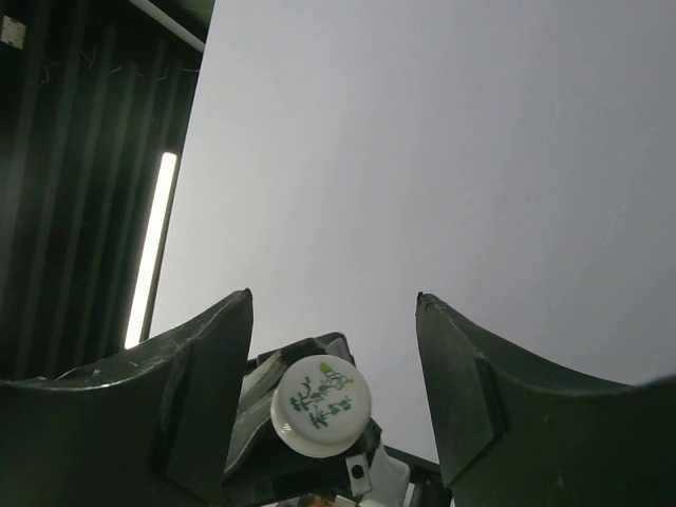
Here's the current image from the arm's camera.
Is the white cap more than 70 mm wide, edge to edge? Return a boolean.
False

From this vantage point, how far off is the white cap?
119 mm

